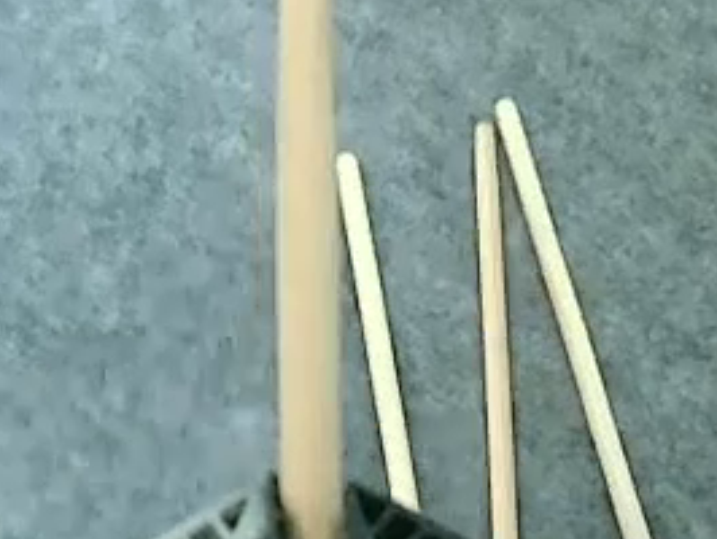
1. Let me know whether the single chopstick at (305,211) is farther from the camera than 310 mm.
nope
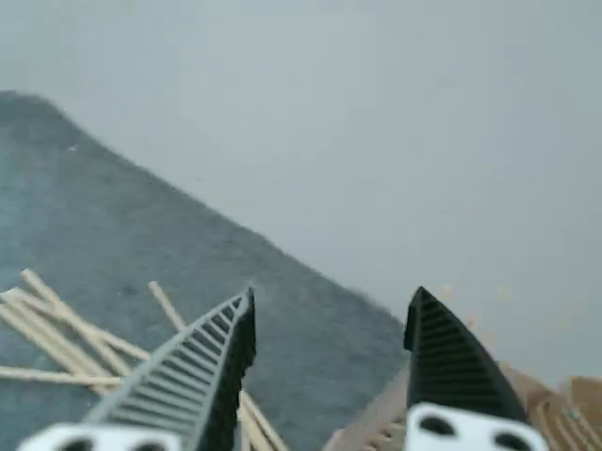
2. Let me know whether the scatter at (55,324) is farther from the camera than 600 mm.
nope
